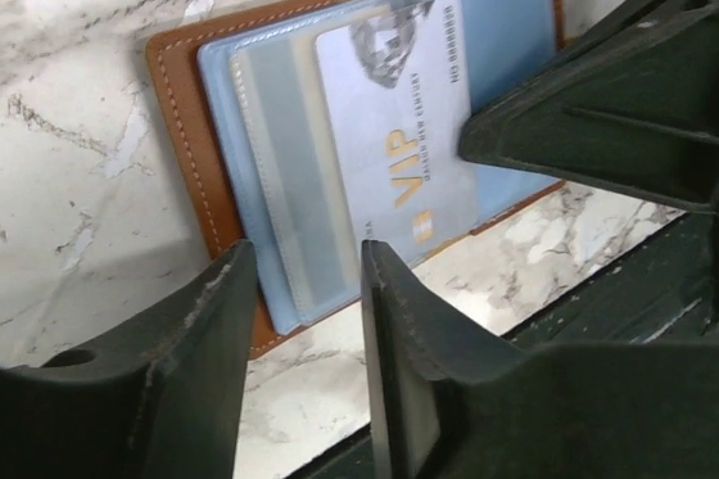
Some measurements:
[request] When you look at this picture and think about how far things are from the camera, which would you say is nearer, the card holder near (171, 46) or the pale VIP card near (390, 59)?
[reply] The card holder
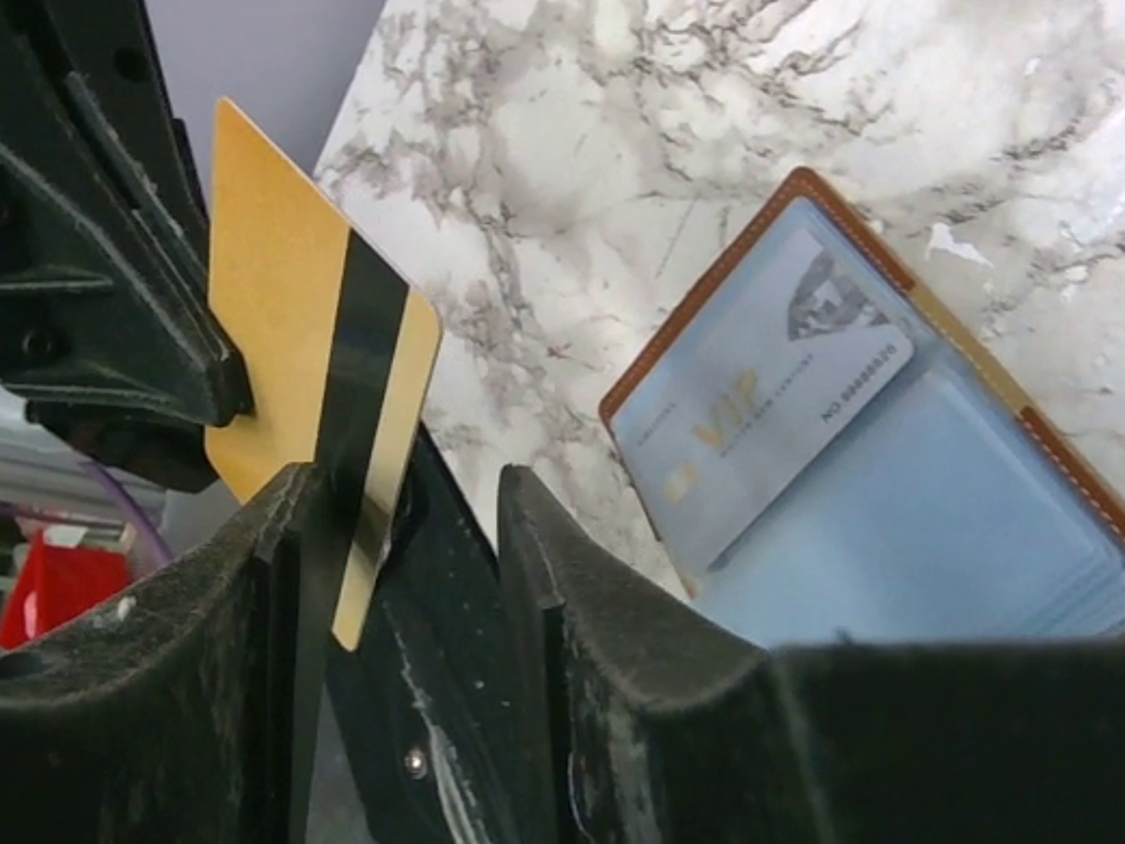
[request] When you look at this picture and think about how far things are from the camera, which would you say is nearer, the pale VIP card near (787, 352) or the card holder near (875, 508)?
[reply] The card holder
